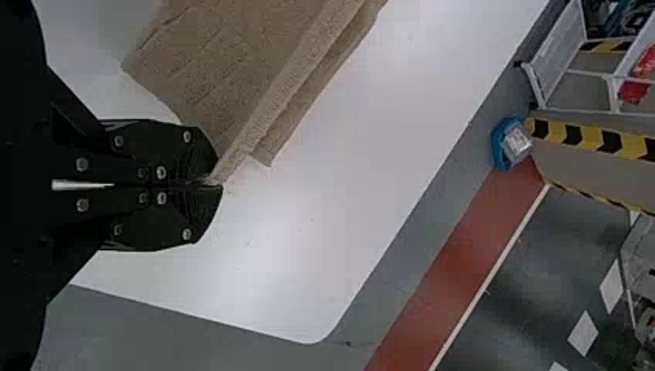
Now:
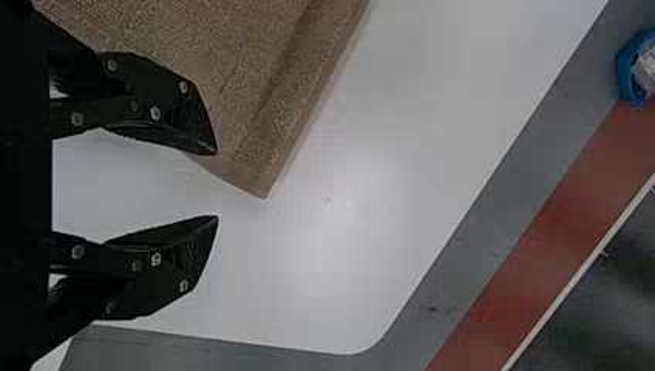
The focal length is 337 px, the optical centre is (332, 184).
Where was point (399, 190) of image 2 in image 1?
[356, 215]
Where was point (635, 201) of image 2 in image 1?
[507, 248]
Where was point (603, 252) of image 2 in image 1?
[486, 291]
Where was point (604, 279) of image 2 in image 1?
[487, 316]
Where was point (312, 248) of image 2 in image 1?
[297, 252]
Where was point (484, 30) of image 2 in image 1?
[412, 119]
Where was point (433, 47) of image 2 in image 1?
[384, 126]
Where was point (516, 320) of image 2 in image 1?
[419, 354]
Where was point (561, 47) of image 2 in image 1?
[453, 132]
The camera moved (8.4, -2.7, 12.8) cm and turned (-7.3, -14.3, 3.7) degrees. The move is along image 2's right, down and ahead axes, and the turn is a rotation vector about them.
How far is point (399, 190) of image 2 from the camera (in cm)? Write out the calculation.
In image 1: (356, 215)
Lens distortion: small
With the camera's turn undone = (356, 215) rotated by (7.3, 14.3, -3.7) degrees = (444, 168)
Parallax in x = 444 − 399 = 45 px
Pixels from centre = 444 − 332 = 112 px
Depth = (focal length × move right − pixels from centre × move ahead) ÷ parallax = (337 × 8.4 − 112 × 12.8) ÷ 45 = (2830.8 − 1433.6) ÷ 45 = 1397.2 ÷ 45 = 31.0 cm
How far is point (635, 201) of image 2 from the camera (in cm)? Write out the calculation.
In image 1: (507, 248)
Lens distortion: small
With the camera's turn undone = (507, 248) rotated by (7.3, 14.3, -3.7) degrees = (632, 196)
Parallax in y = 196 − 201 = -5 px, too small to triangulate
Depth ≈ 225.7 cm
